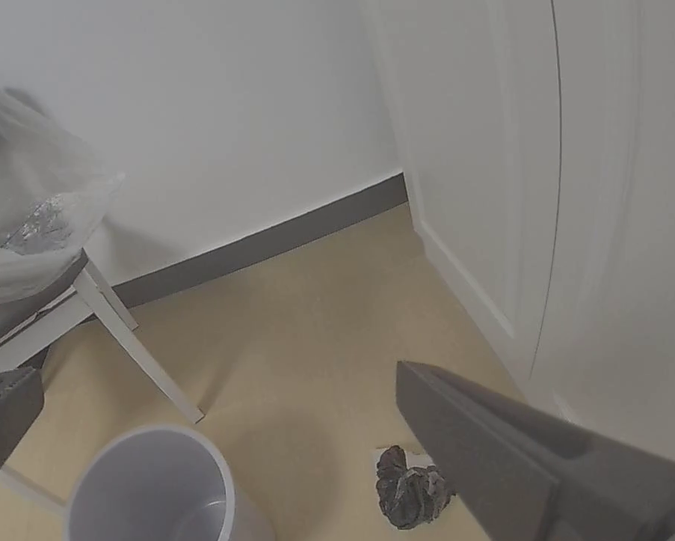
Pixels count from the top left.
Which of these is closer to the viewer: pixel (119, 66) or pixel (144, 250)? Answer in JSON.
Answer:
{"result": "pixel (119, 66)"}
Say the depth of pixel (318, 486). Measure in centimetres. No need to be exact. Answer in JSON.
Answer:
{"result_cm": 62}
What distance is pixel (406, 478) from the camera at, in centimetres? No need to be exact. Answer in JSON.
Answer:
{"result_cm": 46}
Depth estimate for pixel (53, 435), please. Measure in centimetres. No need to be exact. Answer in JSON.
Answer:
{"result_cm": 74}
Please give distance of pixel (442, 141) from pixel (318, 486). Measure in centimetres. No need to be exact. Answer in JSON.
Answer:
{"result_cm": 55}
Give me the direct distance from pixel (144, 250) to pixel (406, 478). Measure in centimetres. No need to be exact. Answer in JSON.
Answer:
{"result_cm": 79}
